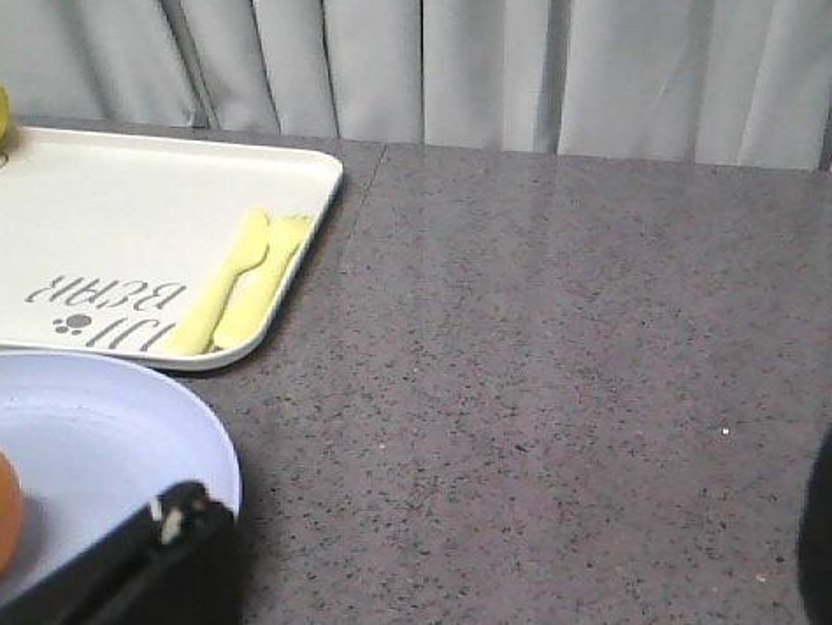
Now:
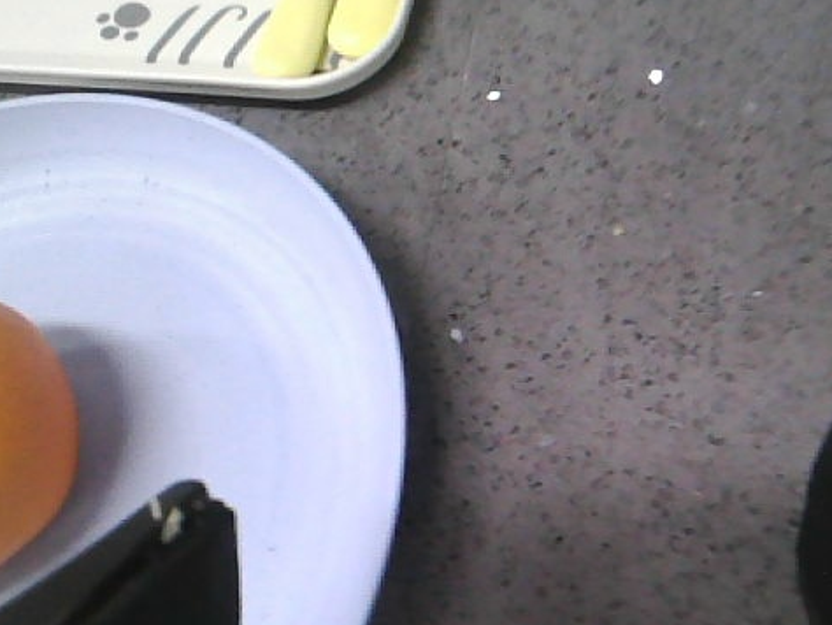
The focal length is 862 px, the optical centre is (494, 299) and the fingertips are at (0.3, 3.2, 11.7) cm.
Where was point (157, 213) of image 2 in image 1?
[85, 425]
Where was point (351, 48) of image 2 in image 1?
[227, 343]
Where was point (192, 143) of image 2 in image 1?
[120, 380]
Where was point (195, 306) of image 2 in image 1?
[103, 478]
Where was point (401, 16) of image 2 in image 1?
[262, 328]
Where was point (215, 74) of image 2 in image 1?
[133, 352]
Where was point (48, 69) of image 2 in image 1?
[17, 343]
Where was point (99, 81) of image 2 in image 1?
[52, 353]
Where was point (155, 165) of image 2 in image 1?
[90, 396]
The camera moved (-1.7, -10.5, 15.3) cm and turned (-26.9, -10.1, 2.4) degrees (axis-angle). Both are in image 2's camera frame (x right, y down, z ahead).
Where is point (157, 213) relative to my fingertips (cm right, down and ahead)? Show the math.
Match in image 1: (85, 425)
Lens distortion: small
Corrected for the turn = (85, 425) rotated by (26.9, 10.1, -2.4) degrees = (246, 27)
Shift in y = 27 - 213 = -186 px
Pixels from centre = 27 - 299 = -272 px
Depth = (focal length · move down - pixels from centre · move ahead) / shift = (862 · (-10.5) - (-272) · 15.3) / (-186) = (-9051 - (-4161.6)) / (-186) = -4889.4 / (-186) = 26.3 cm
Right of the camera = (x - centre x) · depth / focal length = (157 - 494) · 26.3 / 862 = -10.3 cm
Down from the camera = (y - centre y) · depth / focal length = (213 - 299) · 26.3 / 862 = -2.6 cm
Offset = (right, down, depth) - fingertips = (-10.3, -2.6, 26.3) - (0.3, 3.2, 11.7) = (-10.6, -5.8, 14.6) cm
Between the fingers? no
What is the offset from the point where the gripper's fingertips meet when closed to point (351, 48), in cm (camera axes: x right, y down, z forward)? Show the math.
Match in image 1: (227, 343)
Lens distortion: small
Corrected for the turn = (227, 343) rotated by (26.9, 10.1, -2.4) degrees = (366, -69)
Shift in y = -69 - 48 = -117 px
Pixels from centre = -69 - 299 = -368 px
Depth = (focal length · move down - pixels from centre · move ahead) / shift = (862 · (-10.5) - (-368) · 15.3) / (-117) = (-9051 - (-5630.4)) / (-117) = -3420.6 / (-117) = 29.2 cm
Right of the camera = (x - centre x) · depth / focal length = (351 - 494) · 29.2 / 862 = -4.8 cm
Down from the camera = (y - centre y) · depth / focal length = (48 - 299) · 29.2 / 862 = -8.5 cm
Offset = (right, down, depth) - fingertips = (-4.8, -8.5, 29.2) - (0.3, 3.2, 11.7) = (-5.1, -11.7, 17.5) cm
Between the fingers? no
